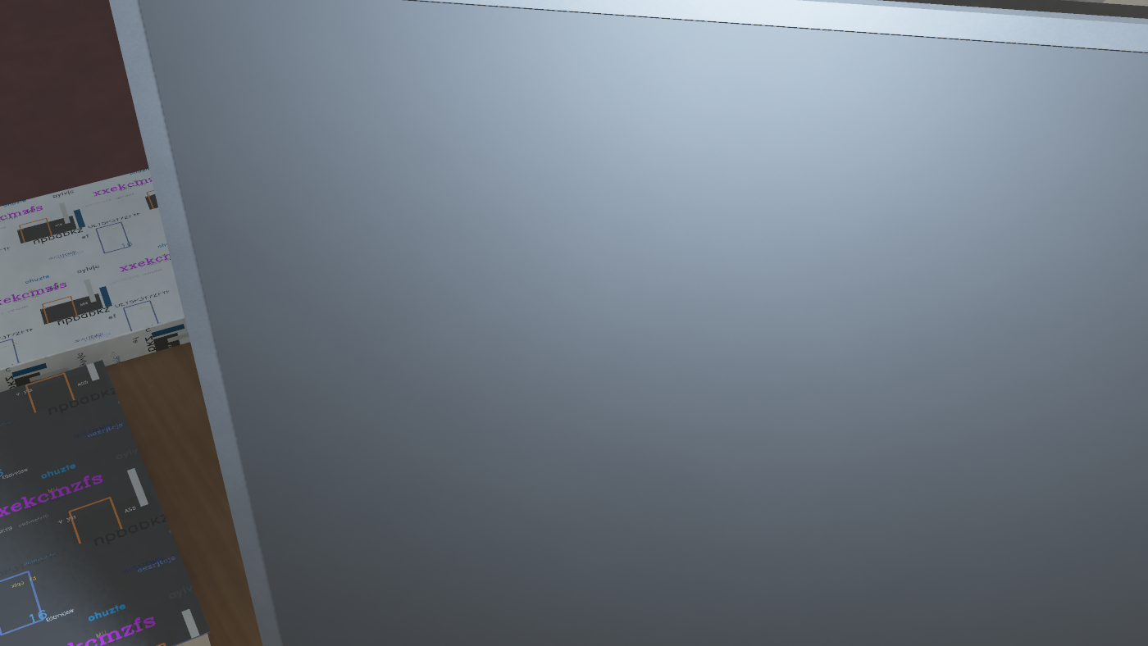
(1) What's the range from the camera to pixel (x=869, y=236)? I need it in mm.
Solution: Depth: 462 mm.
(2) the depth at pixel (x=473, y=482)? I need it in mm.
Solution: The depth is 560 mm.
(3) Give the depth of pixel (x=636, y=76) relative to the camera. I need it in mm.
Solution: 437 mm from the camera.
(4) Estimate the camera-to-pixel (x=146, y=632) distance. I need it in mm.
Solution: Roughly 830 mm from the viewpoint.
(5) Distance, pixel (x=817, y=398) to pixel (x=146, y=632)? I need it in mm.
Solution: Straight line: 457 mm.
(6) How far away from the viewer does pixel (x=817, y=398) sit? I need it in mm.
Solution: The camera is 508 mm from pixel (x=817, y=398).
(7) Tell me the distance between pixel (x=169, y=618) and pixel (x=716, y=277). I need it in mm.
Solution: Estimated: 465 mm.
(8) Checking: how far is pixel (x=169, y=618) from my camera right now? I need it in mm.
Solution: The depth is 836 mm.
